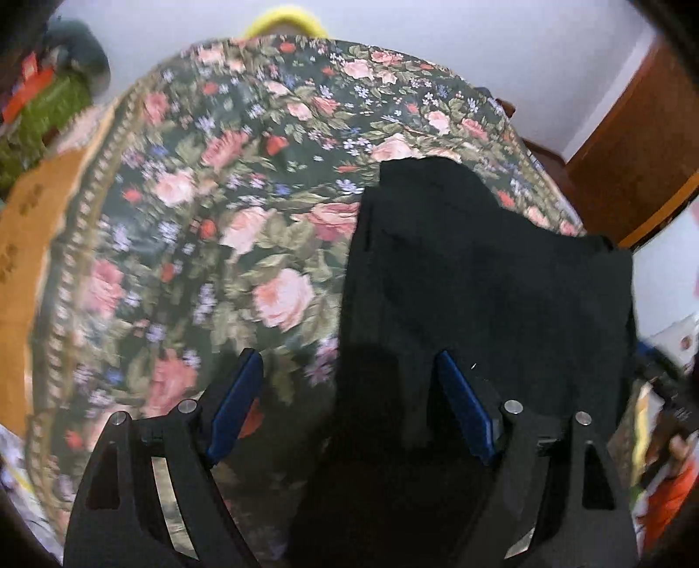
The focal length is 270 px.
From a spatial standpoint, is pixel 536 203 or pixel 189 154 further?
pixel 189 154

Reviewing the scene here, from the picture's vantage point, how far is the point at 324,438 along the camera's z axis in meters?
0.112

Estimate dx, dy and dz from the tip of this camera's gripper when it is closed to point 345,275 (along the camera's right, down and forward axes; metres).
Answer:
(-0.002, -0.038, 0.012)

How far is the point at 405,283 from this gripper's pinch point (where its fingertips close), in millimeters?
44

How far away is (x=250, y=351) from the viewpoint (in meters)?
0.102

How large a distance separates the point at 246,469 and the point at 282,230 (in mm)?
141

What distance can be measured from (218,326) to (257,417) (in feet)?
0.195

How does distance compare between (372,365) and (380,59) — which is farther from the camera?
(380,59)

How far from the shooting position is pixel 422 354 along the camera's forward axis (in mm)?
118

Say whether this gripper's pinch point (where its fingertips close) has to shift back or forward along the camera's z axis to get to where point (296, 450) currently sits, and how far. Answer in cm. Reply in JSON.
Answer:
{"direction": "back", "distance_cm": 2.1}

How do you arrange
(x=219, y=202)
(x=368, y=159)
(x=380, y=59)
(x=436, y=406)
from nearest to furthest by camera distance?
(x=436, y=406) < (x=219, y=202) < (x=368, y=159) < (x=380, y=59)

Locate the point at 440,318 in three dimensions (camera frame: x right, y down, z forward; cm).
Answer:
(4.4, 1.8, 12.6)

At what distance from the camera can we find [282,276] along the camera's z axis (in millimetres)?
146

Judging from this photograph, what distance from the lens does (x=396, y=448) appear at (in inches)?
3.99

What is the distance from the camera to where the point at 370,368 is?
0.386ft

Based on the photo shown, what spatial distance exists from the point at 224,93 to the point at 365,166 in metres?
0.238

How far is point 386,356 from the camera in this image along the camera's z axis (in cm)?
11.8

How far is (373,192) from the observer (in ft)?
0.562

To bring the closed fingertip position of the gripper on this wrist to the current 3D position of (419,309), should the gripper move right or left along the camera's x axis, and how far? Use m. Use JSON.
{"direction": "right", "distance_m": 0.034}

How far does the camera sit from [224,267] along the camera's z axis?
0.535ft

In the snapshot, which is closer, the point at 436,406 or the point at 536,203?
the point at 436,406

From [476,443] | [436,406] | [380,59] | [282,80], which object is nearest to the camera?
[476,443]

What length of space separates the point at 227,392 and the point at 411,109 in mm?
454

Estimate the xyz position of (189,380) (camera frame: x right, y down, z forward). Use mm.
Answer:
(-101, 62, 138)

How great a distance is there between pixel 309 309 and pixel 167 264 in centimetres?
17.9

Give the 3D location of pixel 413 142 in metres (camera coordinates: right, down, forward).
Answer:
(0.070, -0.156, 0.267)

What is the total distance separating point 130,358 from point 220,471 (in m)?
0.156
